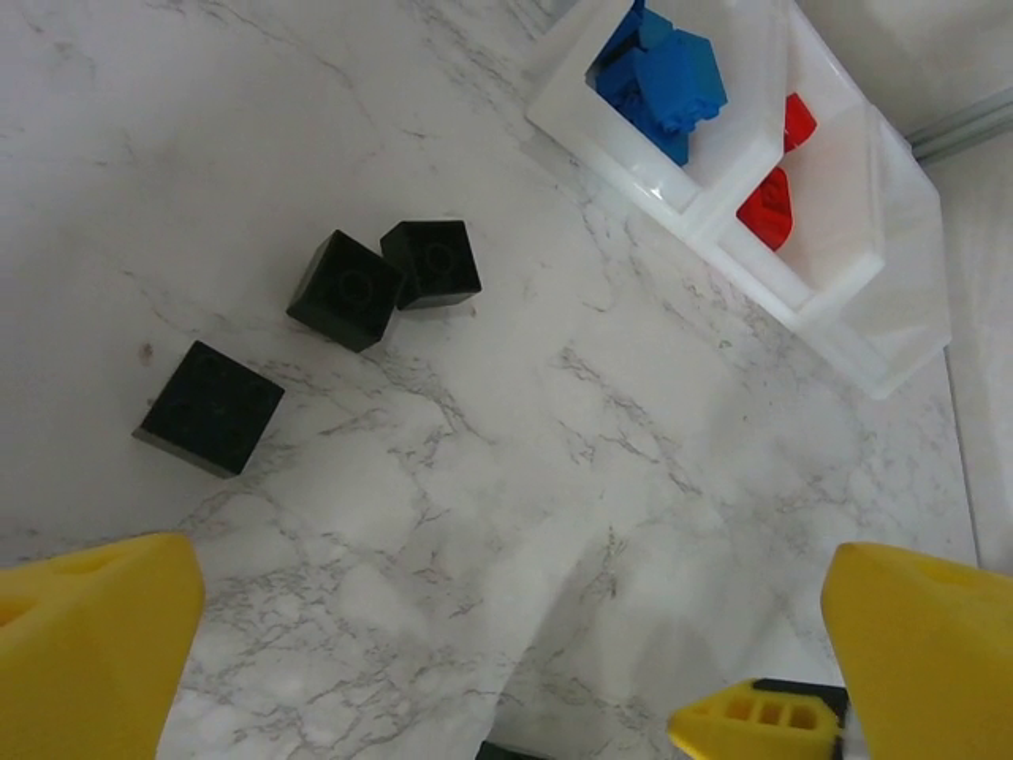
width of the blue block at pixel (681, 83)? Reply in plain English.
The true width of the blue block at pixel (681, 83) is 4.1cm.

